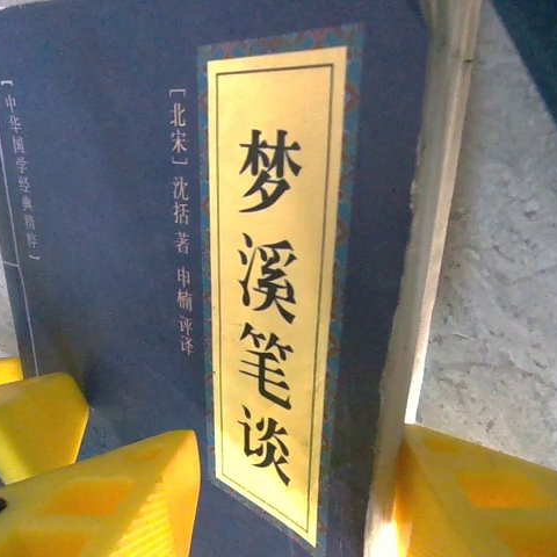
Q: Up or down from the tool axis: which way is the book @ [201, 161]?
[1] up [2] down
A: 1
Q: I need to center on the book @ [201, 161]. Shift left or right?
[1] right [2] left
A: 2
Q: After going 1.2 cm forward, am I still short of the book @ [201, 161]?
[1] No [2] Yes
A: 2
